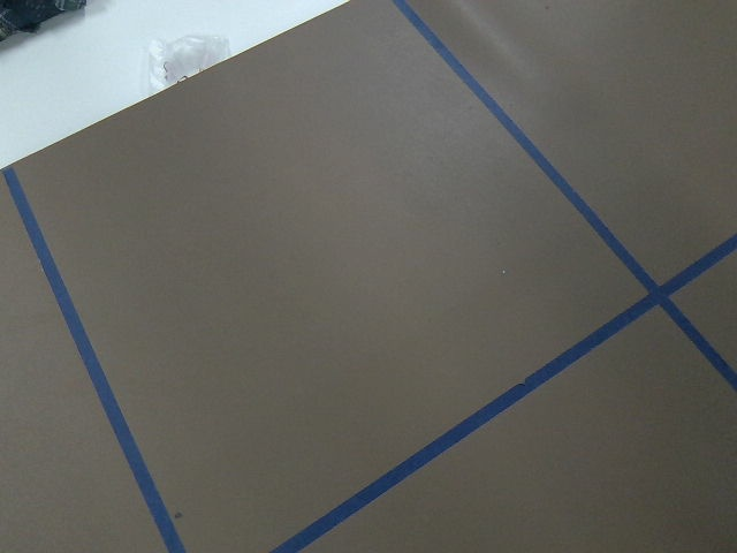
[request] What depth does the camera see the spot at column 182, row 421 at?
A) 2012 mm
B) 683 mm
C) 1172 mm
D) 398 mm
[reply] D)
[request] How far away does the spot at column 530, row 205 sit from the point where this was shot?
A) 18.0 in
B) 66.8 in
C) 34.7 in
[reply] A)
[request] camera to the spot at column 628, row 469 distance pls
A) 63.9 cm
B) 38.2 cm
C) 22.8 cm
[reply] B)
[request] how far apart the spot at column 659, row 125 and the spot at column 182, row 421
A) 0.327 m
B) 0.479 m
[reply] B)
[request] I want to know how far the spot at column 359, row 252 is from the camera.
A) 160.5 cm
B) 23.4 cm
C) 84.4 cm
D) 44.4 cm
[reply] D)
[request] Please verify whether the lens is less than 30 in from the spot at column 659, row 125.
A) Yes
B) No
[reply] A)
